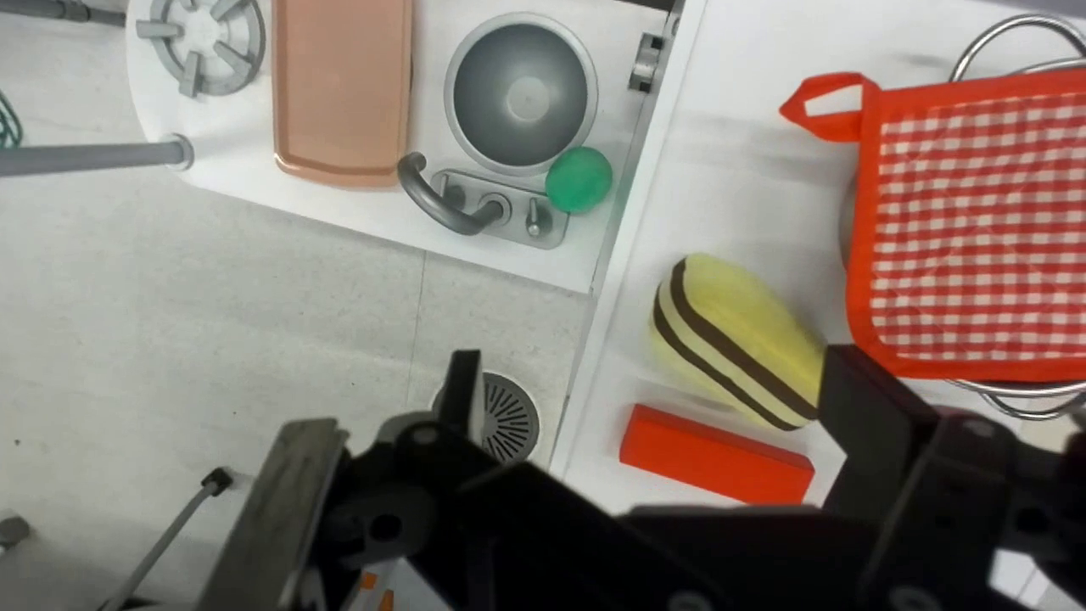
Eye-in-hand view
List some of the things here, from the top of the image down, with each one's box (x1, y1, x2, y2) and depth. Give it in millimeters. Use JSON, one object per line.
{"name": "red checkered pot holder", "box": [781, 70, 1086, 382], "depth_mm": 228}
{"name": "green ball", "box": [546, 147, 613, 214], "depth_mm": 626}
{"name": "yellow striped plush toy", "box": [650, 254, 825, 430], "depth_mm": 256}
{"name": "red rectangular block", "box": [619, 405, 814, 505], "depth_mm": 321}

